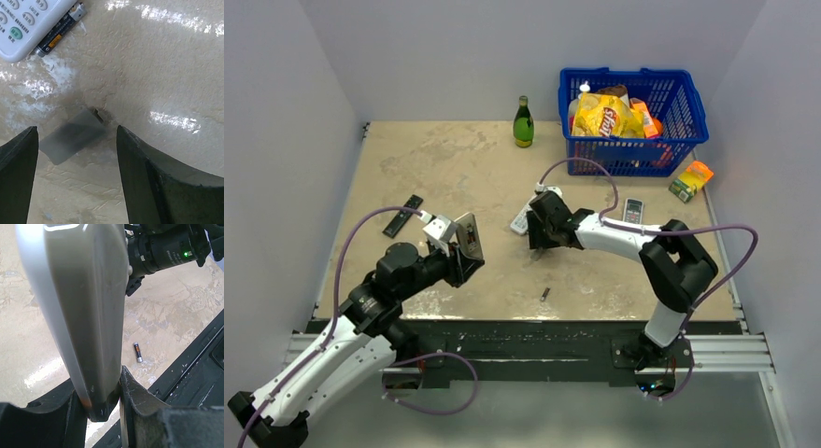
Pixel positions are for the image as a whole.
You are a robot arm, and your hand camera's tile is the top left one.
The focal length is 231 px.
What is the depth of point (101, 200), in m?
0.191
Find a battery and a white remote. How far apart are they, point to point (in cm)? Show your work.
Battery: pixel (60, 28), depth ≈ 14.5 cm
White remote: pixel (33, 0), depth ≈ 13.1 cm
Offset across the image ≈ 1.8 cm
Depth offset = 14.5 - 13.1 = 1.4 cm
Straight-line distance = √(offset across the image² + depth offset²) = √(1.8² + 1.4²) = 2.3 cm
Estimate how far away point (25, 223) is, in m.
0.114
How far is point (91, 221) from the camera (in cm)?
20.0
